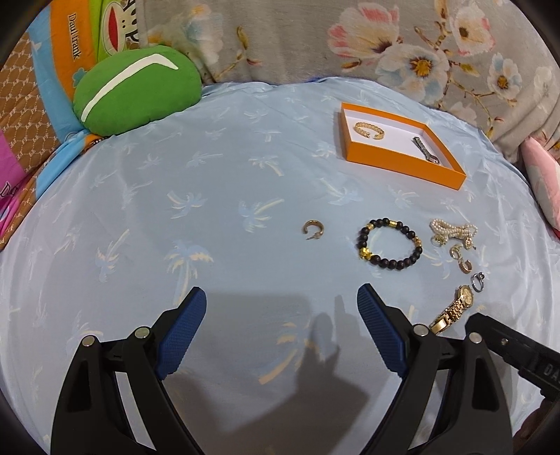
(1) Find the distance between the spot at (311, 299) and the camera. Use inches. Round it.
Solution: Around 6 in.
(2) Find the distance between the spot at (311, 64) and the camera. Use inches. Round it.
Solution: Around 18 in.
(3) Find the distance between the spot at (155, 312) and the camera. Use inches. Round it.
Solution: Around 5 in.
(4) Find the distance between the spot at (202, 96) and the camera. Use inches. Round it.
Solution: Around 19 in.
(5) Find the distance between the spot at (376, 205) and the camera. Use inches. Round it.
Solution: Around 9 in.
(6) Find the distance between the spot at (165, 320) and the camera. Use inches. Round it.
Solution: Around 3 in.
(7) I'd like to know the distance between the spot at (376, 205) and the spot at (311, 299). Use inches. Round it.
Solution: Around 5 in.
